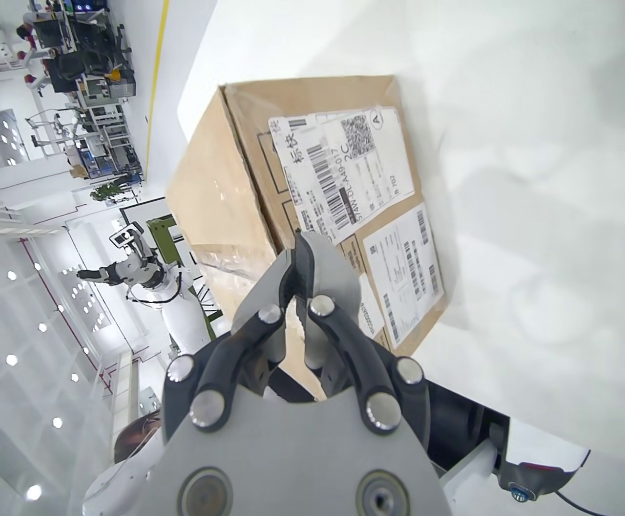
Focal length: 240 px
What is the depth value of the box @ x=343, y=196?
It's roughly 16.3 cm from the lens.
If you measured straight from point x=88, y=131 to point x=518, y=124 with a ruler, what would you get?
Somewhere around 579.3 cm.
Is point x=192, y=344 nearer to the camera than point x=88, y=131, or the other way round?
Point x=192, y=344 is nearer.
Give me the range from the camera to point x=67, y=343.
Looks like 485.1 cm.
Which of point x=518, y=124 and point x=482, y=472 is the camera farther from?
Point x=482, y=472 is more distant.
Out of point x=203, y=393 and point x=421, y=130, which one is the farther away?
The farther one is point x=421, y=130.
